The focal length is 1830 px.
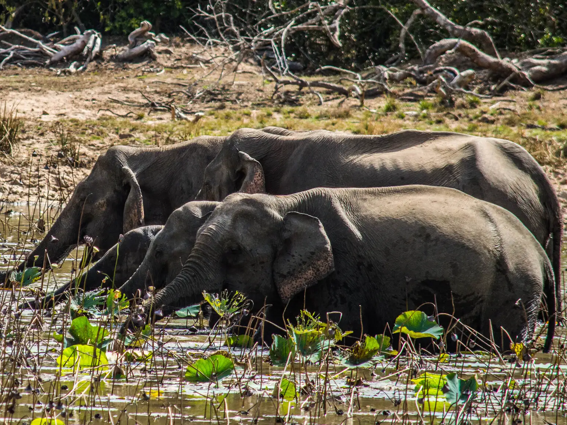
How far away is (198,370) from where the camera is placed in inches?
351

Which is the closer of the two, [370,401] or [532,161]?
[370,401]

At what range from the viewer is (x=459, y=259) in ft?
36.8

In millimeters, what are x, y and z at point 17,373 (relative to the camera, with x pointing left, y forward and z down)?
(1408, 9673, 852)

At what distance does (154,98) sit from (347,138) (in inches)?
735

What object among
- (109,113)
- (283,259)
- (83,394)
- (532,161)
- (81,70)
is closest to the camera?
(83,394)

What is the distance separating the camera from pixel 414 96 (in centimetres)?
3403

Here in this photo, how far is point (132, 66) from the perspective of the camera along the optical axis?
4347 cm

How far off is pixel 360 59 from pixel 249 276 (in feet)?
115

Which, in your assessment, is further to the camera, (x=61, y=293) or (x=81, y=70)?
(x=81, y=70)

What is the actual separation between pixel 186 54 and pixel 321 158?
28973 mm

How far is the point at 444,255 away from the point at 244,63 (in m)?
31.3

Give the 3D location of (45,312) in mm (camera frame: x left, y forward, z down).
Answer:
(1621, 12453, 683)

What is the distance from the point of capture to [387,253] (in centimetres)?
1163

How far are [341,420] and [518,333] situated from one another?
340cm

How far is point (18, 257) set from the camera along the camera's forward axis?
55.7ft

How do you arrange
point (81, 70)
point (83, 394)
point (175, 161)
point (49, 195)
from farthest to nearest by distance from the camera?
point (81, 70) > point (49, 195) > point (175, 161) > point (83, 394)

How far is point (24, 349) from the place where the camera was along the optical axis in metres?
10.1

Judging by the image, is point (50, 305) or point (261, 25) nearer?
point (50, 305)

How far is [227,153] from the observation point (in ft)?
56.5

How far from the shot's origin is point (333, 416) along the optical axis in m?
8.57

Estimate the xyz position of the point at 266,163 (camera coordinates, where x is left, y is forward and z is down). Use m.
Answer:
(0.16, 17.25, -0.46)

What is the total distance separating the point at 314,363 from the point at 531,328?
213 cm
